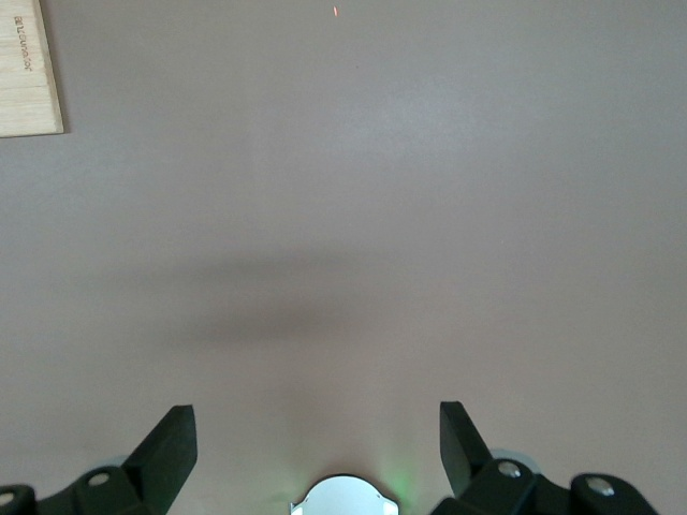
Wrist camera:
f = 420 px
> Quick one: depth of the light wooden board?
59.7 centimeters
